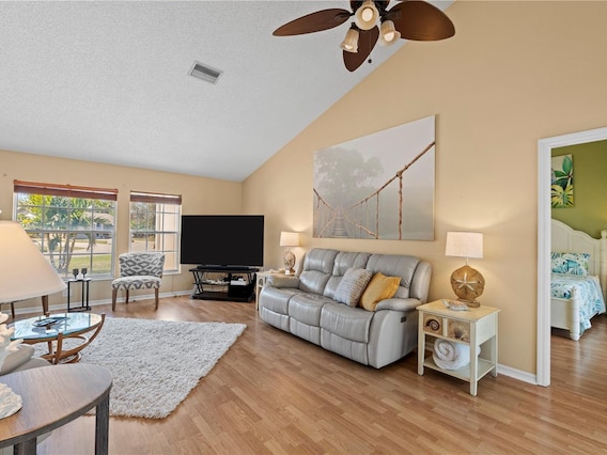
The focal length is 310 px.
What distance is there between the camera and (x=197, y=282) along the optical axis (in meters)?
5.72

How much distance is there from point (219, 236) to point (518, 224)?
15.0ft

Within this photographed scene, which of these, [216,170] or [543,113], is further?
[216,170]

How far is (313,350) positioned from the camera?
3.35 meters

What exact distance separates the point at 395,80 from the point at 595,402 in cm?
364

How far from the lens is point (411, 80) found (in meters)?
3.65

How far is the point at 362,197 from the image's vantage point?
4212 millimetres

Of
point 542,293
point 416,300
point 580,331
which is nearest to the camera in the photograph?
point 542,293

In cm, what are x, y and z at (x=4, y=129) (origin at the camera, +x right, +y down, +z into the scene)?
(-387, -126, 393)

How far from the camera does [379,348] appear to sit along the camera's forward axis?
2.81 meters

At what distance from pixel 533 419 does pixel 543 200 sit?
171 cm

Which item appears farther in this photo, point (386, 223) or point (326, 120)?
point (326, 120)

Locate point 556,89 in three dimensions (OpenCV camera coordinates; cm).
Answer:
(214, -117, 263)

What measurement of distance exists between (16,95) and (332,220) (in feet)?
13.4

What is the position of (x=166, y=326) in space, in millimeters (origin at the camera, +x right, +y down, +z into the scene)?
(-1795, 1291, 3988)

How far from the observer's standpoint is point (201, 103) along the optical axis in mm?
4036

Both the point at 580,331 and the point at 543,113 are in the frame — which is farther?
the point at 580,331

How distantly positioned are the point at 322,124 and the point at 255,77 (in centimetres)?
144

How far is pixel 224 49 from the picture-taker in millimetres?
3251

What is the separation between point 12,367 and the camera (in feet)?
5.45

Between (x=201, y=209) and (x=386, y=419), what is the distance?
528 centimetres

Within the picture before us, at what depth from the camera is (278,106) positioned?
4375 millimetres

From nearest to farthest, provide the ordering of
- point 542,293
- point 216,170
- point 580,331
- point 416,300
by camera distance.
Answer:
1. point 542,293
2. point 416,300
3. point 580,331
4. point 216,170
